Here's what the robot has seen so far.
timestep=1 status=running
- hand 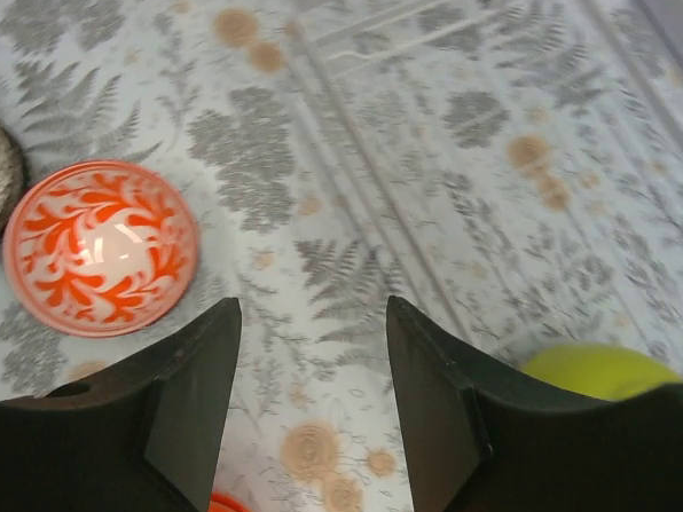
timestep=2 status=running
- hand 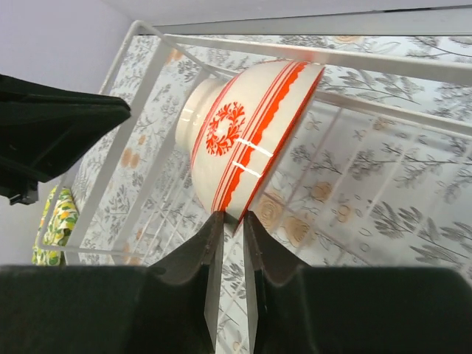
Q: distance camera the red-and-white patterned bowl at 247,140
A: 13.9 centimetres
